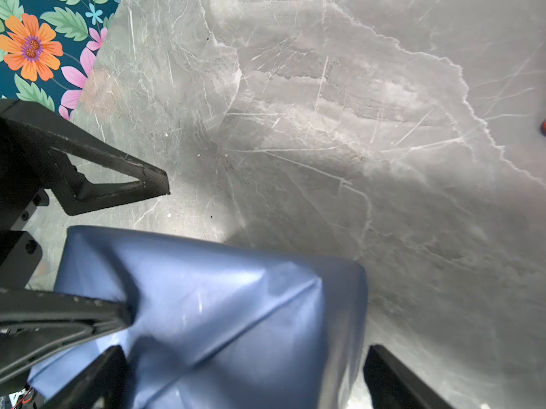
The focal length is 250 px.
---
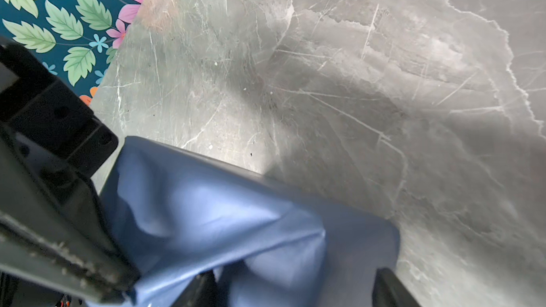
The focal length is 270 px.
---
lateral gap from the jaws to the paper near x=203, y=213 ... left by 1.3 inches
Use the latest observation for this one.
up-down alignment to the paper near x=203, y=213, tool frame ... up by 0.6 inches
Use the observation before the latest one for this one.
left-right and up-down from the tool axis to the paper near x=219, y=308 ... left by 0.3 inches and up by 1.1 inches
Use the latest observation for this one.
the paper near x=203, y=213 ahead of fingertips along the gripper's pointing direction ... 0.6 inches
